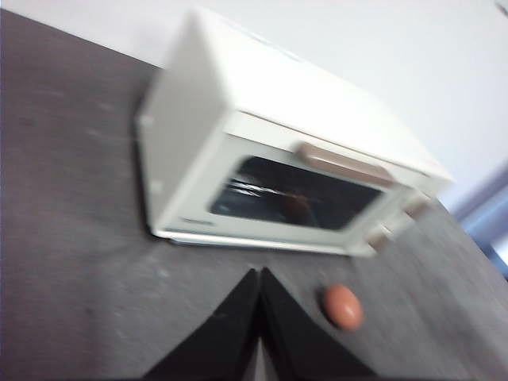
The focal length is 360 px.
- Would moving the gripper 19 centimetres in its pointing direction leave it still before the oven near (270, 159)? Return a boolean.
- true
- Can you tell me the distance from the gripper's fingers to the egg near (342, 307)?
- roughly 37.9 centimetres
- Relative to my fingertips, how far to the side is the oven near (270, 159)?
- right 0.9 centimetres
